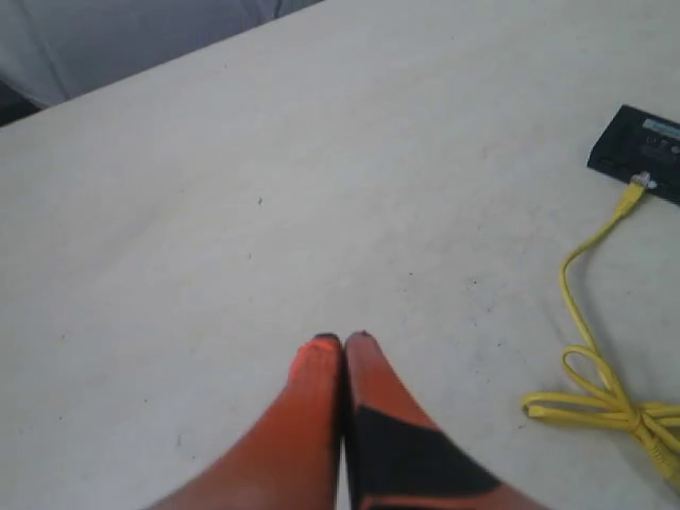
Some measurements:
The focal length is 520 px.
- the box at (643, 149) depth (from camera): 40cm
- point (636, 259) or point (403, 117) farther away: point (403, 117)
- point (112, 101) camera depth: 57cm
- point (210, 193) camera depth: 48cm
- distance point (607, 193) to the box at (643, 149): 4cm
- more distant: point (607, 193) or point (616, 462): point (607, 193)
- camera-to-point (22, 435) distance: 38cm
